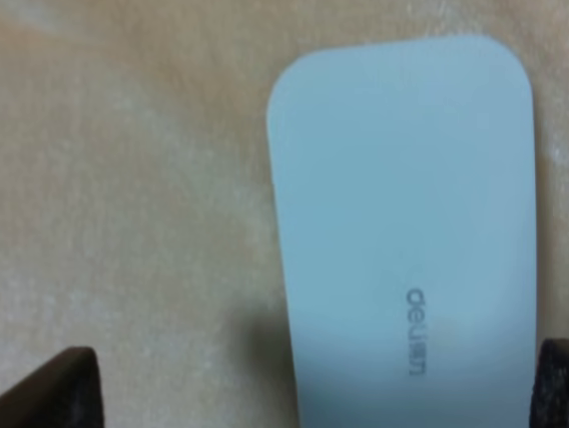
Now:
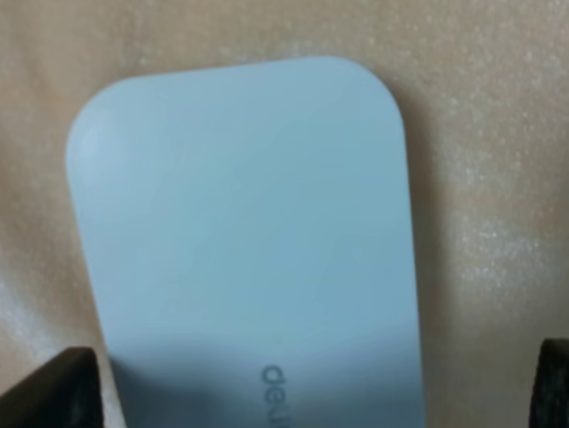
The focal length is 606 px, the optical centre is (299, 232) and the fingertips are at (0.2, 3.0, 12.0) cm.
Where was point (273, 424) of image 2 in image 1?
[412, 340]
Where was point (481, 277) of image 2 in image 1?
out of view
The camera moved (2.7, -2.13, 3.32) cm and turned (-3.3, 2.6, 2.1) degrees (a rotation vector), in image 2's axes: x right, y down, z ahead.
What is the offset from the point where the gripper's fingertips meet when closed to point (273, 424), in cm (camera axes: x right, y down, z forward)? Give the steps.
Same point in image 1: (412, 340)
Lens distortion: small
With the camera's turn undone = (412, 340) rotated by (3.3, -2.6, -2.1) degrees = (386, 300)
Disparity in y = 300 - 424 = -124 px
Pixels from centre = 300 - 232 = 68 px
Depth = (focal length · move down - pixels from centre · move ahead) / disparity = (606 · (-2.13) - 68 · 3.32) / (-124) = (-1290.78 - 225.76) / (-124) = -1516.54 / (-124) = 12.2 cm
Right of the camera = (x - centre x) · depth / focal length = (273 - 299) · 12.2 / 606 = -0.5 cm
Down from the camera = (y - centre y) · depth / focal length = (424 - 232) · 12.2 / 606 = 3.9 cm
From the fingertips = (right, down, depth) - fingertips = (-0.5, 3.9, 12.2) - (0.2, 3.0, 12.0) = (-0.7, 0.9, 0.2) cm
Is that point where the fingertips would close? yes
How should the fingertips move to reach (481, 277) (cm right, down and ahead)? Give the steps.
Same point in image 1: out of view, so can't triangulate
Depth ≈ 14.8 cm
Right of the camera = (x - centre x) · depth / focal length = (481 - 299) · 14.8 / 606 = 4.4 cm
Down from the camera = (y - centre y) · depth / focal length = (277 - 232) · 14.8 / 606 = 1.1 cm
From the fingertips = (right, down, depth) - fingertips = (4.4, 1.1, 14.8) - (0.2, 3.0, 12.0) = (4.2, -1.9, 2.8) cm
Is that point where the fingertips would close? no
